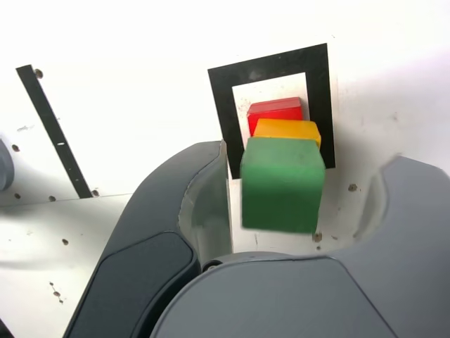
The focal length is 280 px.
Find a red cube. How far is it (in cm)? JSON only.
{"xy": [285, 108], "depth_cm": 19.7}
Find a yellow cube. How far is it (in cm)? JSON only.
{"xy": [268, 127], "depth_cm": 18.5}
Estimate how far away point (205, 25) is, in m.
0.221
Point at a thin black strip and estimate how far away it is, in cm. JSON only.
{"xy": [27, 75], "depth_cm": 27.0}
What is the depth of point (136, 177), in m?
0.298
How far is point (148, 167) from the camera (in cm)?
28.9
